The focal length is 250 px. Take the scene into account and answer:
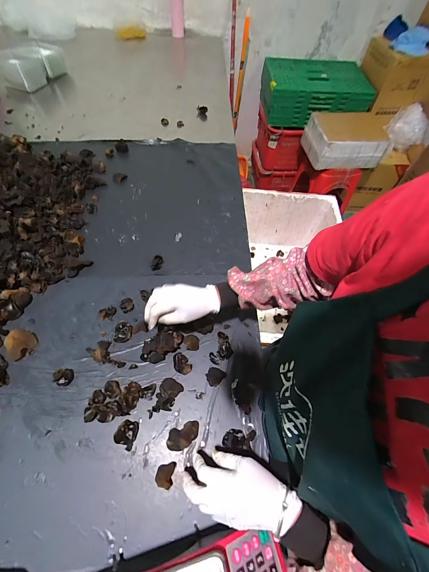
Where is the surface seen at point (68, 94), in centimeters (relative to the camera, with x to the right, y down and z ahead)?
(-68.2, -89.3, 116.4)

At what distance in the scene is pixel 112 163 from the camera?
828 mm

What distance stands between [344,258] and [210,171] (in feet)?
2.07

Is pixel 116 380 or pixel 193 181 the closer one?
pixel 116 380

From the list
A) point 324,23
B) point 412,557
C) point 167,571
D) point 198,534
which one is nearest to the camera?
point 412,557

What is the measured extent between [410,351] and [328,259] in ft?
0.58

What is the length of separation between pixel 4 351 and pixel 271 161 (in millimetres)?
1723

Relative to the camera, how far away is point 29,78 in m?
1.03

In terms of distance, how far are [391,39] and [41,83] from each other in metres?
1.84

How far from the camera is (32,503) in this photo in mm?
404

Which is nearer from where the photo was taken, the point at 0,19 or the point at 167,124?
the point at 167,124

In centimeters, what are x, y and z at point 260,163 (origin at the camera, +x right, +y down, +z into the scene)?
(33.5, -88.8, 181.8)

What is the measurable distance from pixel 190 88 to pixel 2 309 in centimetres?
116.1

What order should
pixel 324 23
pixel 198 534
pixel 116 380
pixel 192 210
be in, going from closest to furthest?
pixel 198 534
pixel 116 380
pixel 192 210
pixel 324 23

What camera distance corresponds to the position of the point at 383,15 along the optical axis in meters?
1.27

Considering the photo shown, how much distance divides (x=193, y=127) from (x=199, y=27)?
1031mm

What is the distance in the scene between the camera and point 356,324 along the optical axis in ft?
0.84

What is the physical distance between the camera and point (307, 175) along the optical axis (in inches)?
62.77

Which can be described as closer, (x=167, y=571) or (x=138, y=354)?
(x=167, y=571)

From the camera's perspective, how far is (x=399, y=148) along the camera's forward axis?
1510 mm

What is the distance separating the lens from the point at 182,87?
1131 mm

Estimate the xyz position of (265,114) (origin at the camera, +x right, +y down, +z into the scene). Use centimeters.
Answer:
(29.8, -100.3, 146.6)

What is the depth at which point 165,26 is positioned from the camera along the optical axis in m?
1.46
